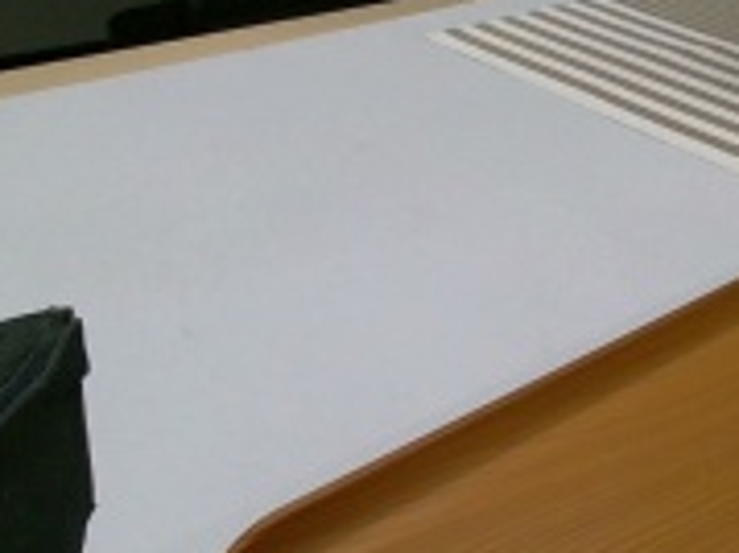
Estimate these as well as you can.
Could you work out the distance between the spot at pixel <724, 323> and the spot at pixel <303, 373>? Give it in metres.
0.13
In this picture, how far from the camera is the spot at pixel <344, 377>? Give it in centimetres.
26
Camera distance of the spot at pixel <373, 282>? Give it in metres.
0.31
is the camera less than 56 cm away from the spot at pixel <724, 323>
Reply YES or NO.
YES
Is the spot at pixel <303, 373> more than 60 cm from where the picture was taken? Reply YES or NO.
NO
